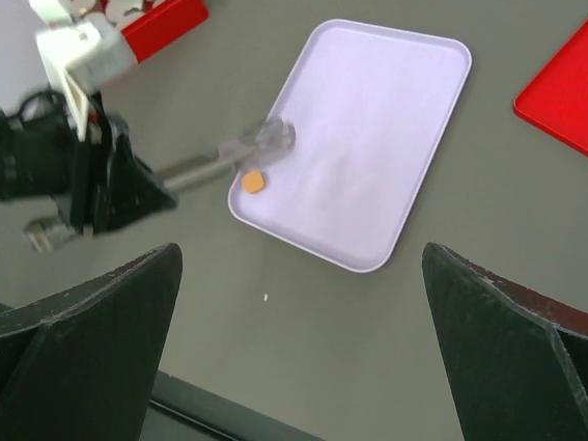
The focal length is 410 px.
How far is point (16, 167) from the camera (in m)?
0.265
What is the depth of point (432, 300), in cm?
13.7
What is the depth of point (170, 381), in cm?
48.2
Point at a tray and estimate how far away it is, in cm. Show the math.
Location: (369, 93)
Opposite edges: (299, 246), (395, 30)
Size in the image = √((395 - 299)² + (246 - 30)²) = 236 px
Physical size ≈ 30.9 cm
Distance = focal length · physical size / size in the image = 410 · 30.9 / 236 = 53.7 cm
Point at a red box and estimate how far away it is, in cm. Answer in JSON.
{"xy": [164, 23], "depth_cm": 63.5}
